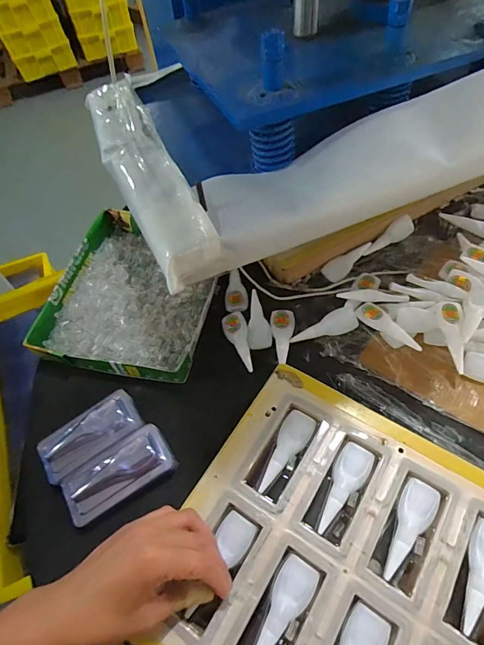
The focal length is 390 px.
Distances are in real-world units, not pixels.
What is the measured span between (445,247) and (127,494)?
51.6 centimetres

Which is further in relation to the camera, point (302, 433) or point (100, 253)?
point (100, 253)

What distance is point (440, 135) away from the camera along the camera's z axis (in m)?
0.40

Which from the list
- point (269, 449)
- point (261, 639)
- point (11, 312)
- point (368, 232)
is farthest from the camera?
point (11, 312)

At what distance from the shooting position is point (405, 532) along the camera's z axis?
339mm

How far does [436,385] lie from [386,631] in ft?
0.78

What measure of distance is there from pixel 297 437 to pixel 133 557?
0.602ft

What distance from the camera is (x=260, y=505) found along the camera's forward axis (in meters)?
0.35

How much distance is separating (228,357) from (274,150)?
238 mm

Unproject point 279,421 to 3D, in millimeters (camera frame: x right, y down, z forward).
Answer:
(38, 101, 397)

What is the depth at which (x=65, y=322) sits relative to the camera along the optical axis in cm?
51.3

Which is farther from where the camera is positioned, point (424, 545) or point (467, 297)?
point (467, 297)

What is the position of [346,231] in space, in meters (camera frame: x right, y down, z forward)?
(0.147, -0.128, 0.546)

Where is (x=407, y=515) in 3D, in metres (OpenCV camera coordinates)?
(0.147, 0.172, 0.345)

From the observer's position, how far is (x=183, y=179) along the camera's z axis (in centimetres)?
39.0

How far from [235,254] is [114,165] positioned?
213mm

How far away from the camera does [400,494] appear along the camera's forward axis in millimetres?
354

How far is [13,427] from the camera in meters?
0.67

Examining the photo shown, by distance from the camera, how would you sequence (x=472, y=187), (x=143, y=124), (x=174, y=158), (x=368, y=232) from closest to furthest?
(x=174, y=158), (x=143, y=124), (x=368, y=232), (x=472, y=187)

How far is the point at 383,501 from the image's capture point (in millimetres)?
347

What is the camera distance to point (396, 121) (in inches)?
15.70

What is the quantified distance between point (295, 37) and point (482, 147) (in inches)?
9.48

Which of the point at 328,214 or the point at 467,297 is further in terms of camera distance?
the point at 467,297
